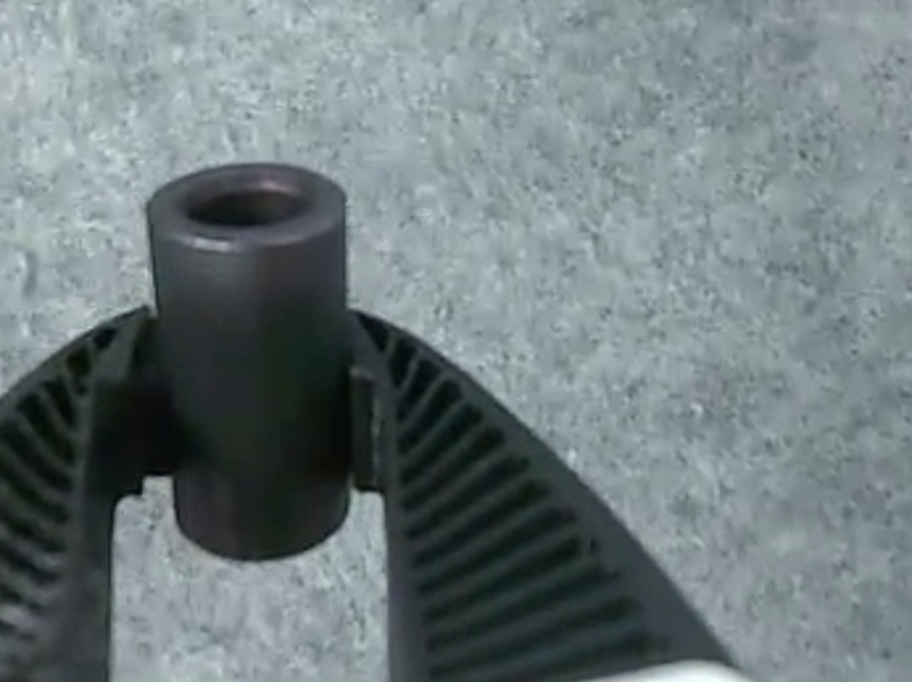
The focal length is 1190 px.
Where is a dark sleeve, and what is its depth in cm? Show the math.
Position in the image: (246, 312)
Endpoints: (161, 366), (348, 357)
Apparent size = sqrt((348 - 161)^2 + (366 - 357)^2) = 187 px
True size ≈ 2.0 cm
Distance = focal length * true size / apparent size = 1190 * 2.0 / 187 = 12.7 cm
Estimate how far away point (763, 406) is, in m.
0.263
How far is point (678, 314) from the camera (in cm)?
26.8
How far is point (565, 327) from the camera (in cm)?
26.8
